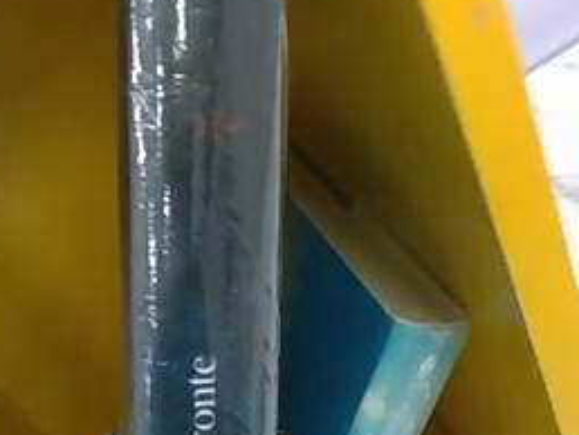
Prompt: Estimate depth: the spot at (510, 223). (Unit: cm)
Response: Depth: 16.0 cm.

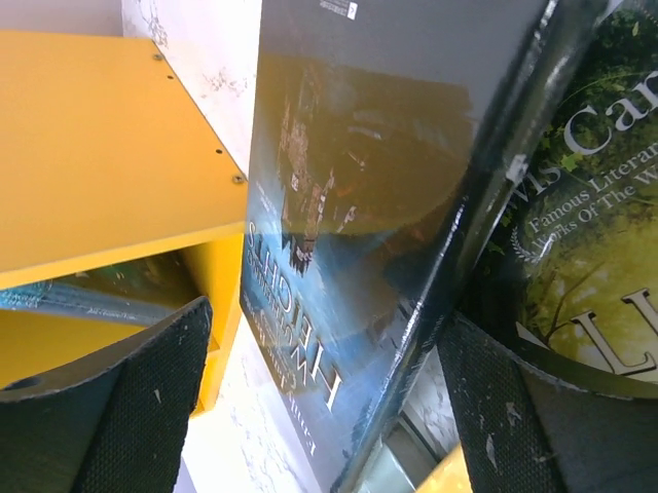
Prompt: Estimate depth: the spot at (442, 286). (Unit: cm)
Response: Depth: 10.7 cm.

